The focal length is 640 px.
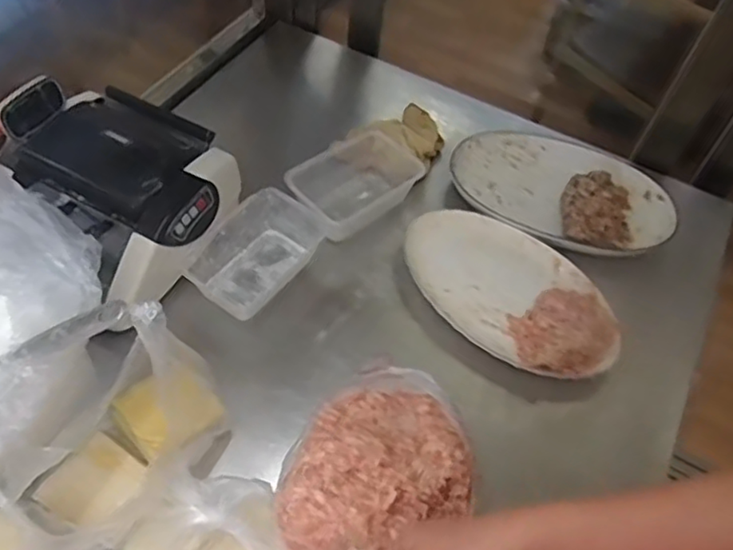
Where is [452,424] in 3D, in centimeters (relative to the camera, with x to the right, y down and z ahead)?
(8.4, 14.6, 62.8)

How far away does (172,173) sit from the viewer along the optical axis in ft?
2.380

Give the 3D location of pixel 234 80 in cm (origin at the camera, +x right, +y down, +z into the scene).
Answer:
(-29.6, -43.6, 143.1)

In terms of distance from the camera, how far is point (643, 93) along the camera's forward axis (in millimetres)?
1781

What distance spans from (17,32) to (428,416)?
6.440 feet

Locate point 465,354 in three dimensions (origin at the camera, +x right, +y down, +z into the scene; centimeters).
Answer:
(11.6, 9.2, 74.2)

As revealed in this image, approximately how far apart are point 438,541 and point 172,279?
16.14 inches

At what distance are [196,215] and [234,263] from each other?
96mm

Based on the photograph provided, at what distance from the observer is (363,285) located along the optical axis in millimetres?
792

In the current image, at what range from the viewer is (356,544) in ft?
1.771

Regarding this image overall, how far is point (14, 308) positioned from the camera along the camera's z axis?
54.1 centimetres

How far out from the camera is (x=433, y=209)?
87.8cm

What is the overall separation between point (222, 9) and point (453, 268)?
5.899 feet

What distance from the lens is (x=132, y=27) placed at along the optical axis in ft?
7.032

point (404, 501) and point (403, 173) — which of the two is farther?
point (403, 173)

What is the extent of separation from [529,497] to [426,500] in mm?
176

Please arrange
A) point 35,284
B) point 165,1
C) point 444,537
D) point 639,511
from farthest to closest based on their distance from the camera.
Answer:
point 165,1, point 35,284, point 444,537, point 639,511

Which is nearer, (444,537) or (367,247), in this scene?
(444,537)

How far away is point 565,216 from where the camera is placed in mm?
849

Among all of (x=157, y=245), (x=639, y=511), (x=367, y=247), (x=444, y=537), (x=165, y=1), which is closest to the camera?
(x=639, y=511)

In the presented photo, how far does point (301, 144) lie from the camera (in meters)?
1.544

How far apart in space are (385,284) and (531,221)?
0.739 ft
